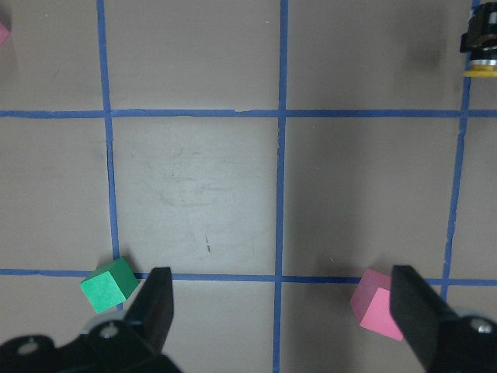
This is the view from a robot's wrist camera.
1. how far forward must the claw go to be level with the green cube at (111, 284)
~11.9 in.
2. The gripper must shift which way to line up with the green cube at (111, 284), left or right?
Left.
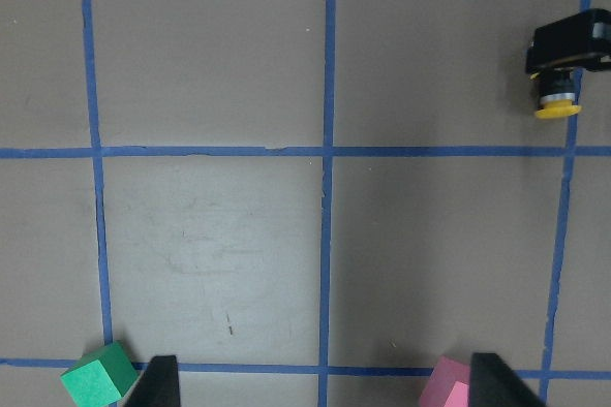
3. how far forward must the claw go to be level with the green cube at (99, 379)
~12.1 in.
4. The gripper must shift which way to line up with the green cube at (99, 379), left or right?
Left.
